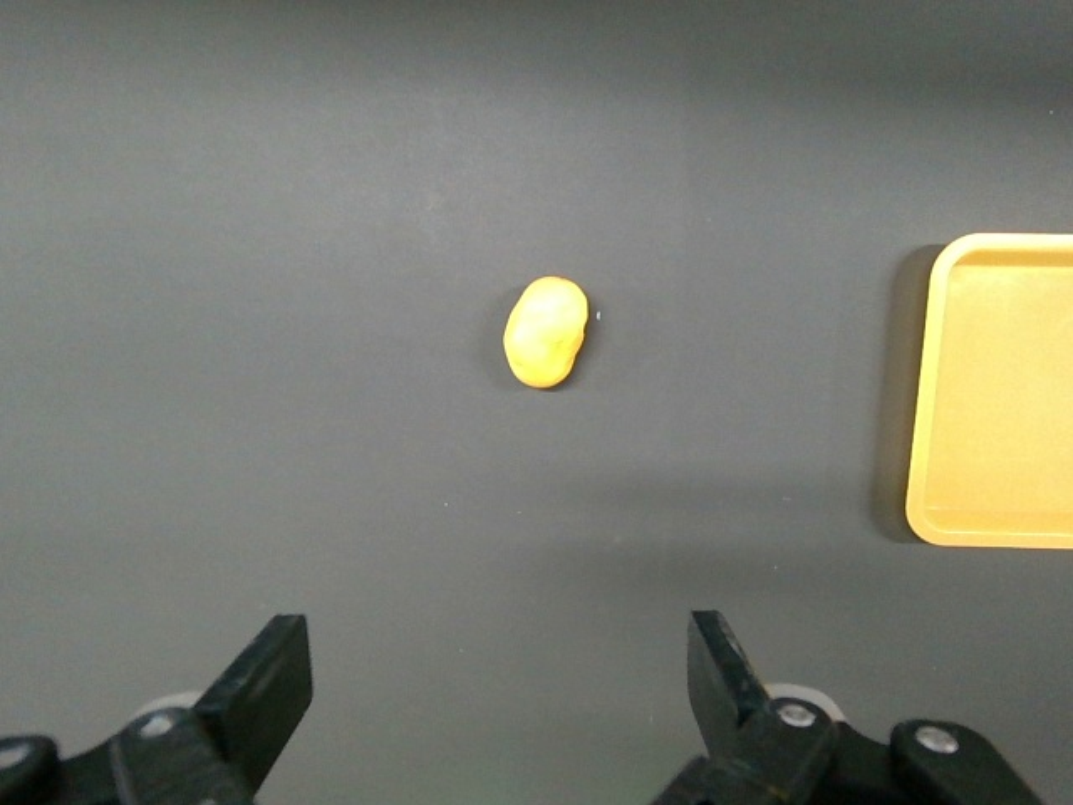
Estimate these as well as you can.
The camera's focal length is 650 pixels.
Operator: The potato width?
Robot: 64 millimetres
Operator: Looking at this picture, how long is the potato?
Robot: 95 millimetres
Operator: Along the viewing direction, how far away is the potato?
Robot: 524 millimetres
